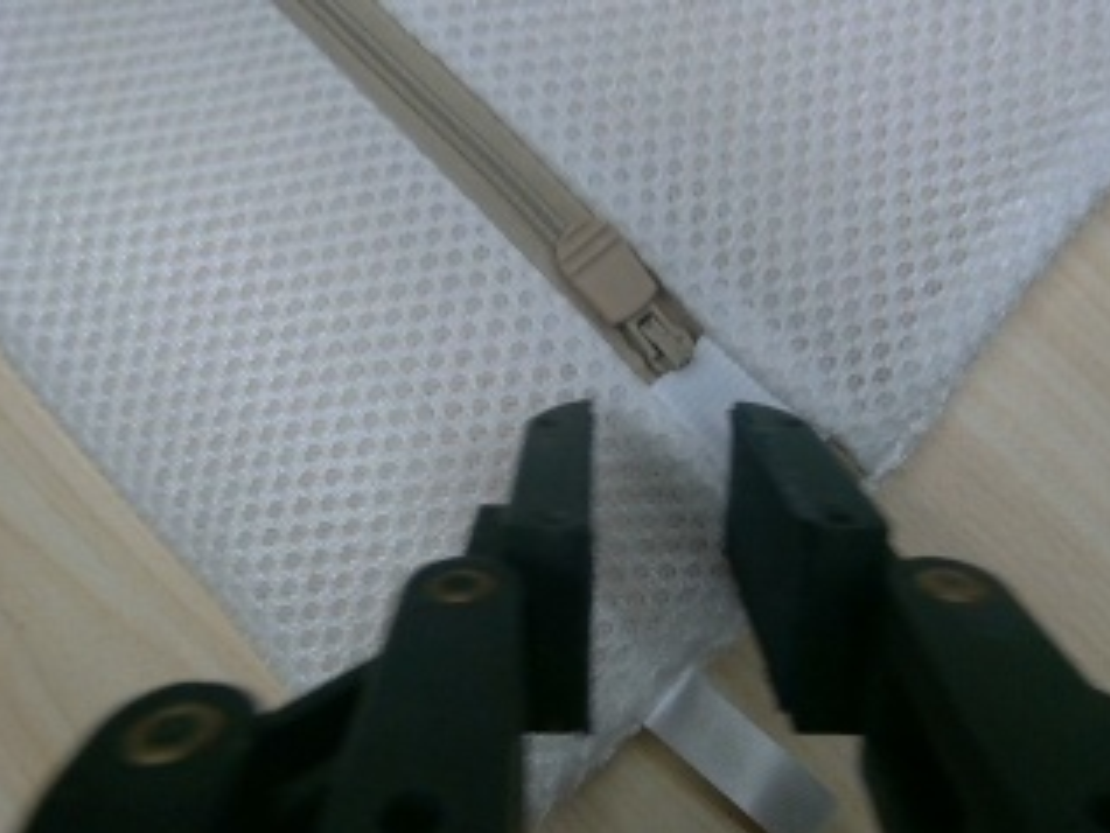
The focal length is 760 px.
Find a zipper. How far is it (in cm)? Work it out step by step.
Location: (579, 253)
Edge pixels: (470, 196), (522, 144)
Apparent size = √((522 − 470)² + (196 − 144)²) = 74 px
Real size ≈ 1.2 cm
Distance = focal length × real size / apparent size = 760 × 1.2 / 74 = 12.3 cm
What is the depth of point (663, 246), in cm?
12.5
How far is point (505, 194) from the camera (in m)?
0.126
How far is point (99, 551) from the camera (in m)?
0.126
